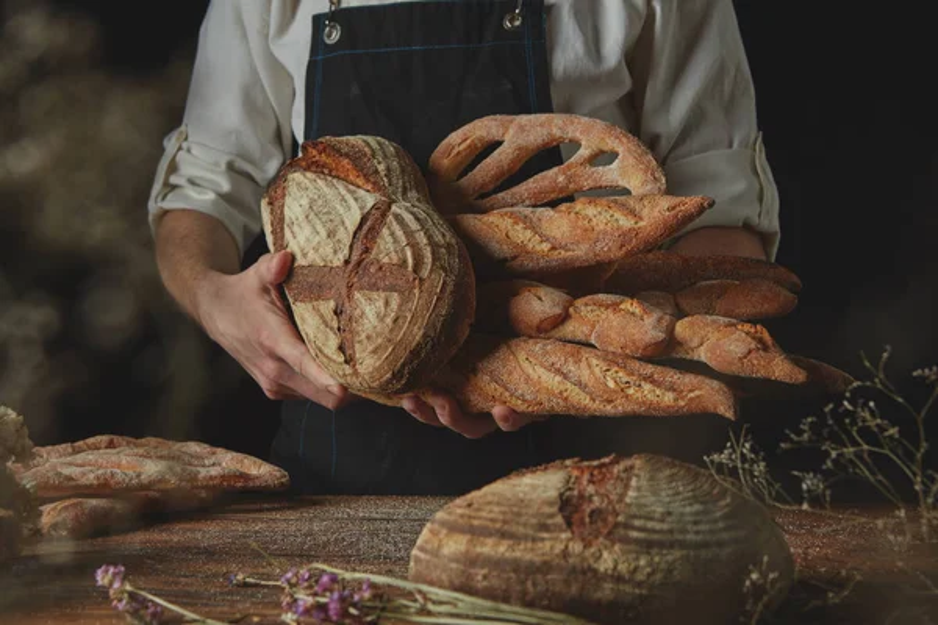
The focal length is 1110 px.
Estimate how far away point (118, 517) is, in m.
1.31
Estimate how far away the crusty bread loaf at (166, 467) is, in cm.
144.5
